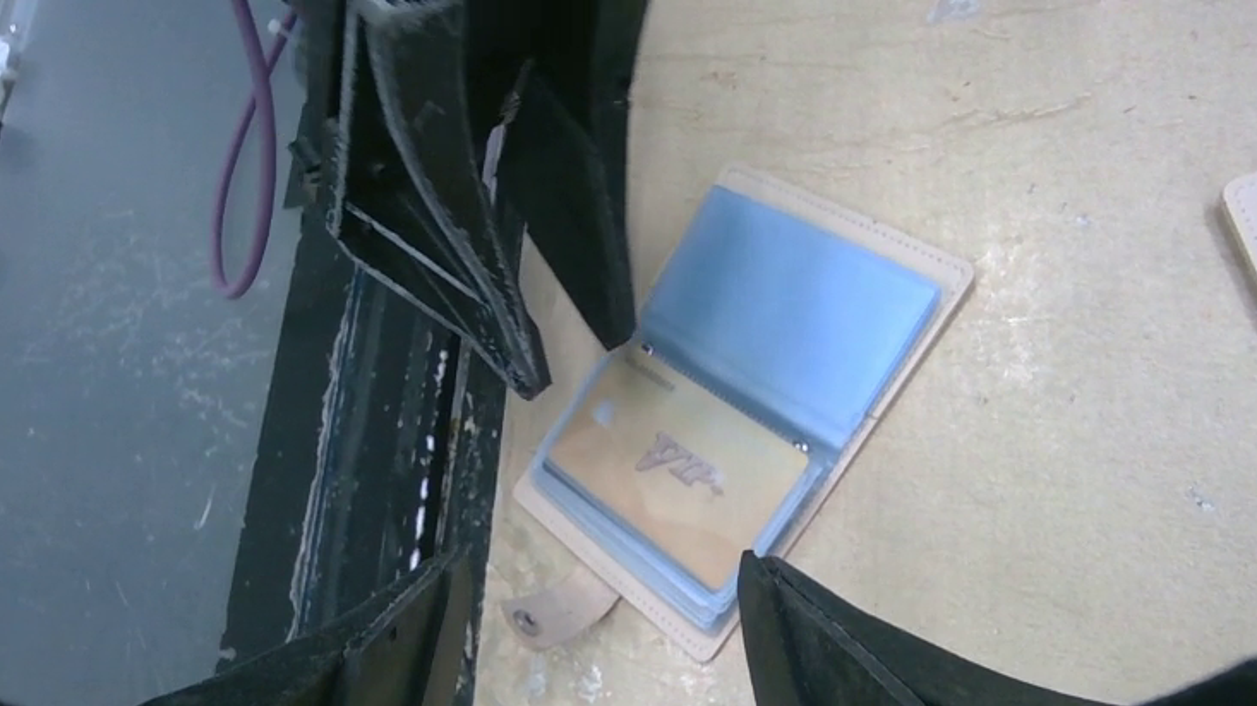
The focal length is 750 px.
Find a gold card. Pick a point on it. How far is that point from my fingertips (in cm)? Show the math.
Where the fingertips would meet: at (601, 603), depth ~ 14.6 cm
Gold card: at (688, 470), depth ~ 27.0 cm
Ahead = object depth - fingertip depth = 27.0 - 14.6 = 12.4 cm
Right of the fingertips ~ 2.9 cm
Down from the fingertips ~ -1.8 cm
Distance = sqrt(ahead**2 + right**2 + down**2) = sqrt(12.4**2 + 2.9**2 + (-1.8)**2) = 12.9 cm
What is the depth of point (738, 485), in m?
0.259
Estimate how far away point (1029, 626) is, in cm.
21.4
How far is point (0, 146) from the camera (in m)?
0.614
